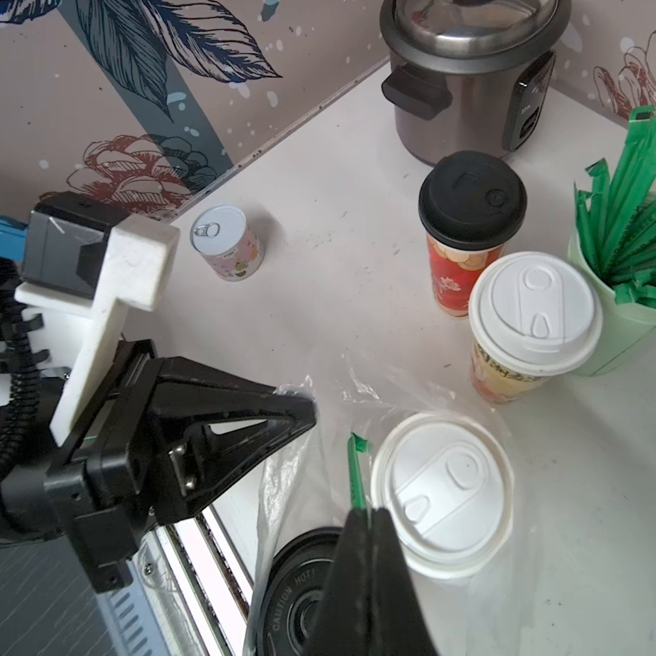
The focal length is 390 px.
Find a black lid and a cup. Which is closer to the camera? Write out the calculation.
Black lid: pixel (472, 200), depth ≈ 31.0 cm
Cup: pixel (534, 299), depth ≈ 27.0 cm
Comparison: 27.0 < 31.0
Answer: cup
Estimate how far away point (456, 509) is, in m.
0.23
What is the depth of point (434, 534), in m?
0.22
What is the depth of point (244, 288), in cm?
52.3
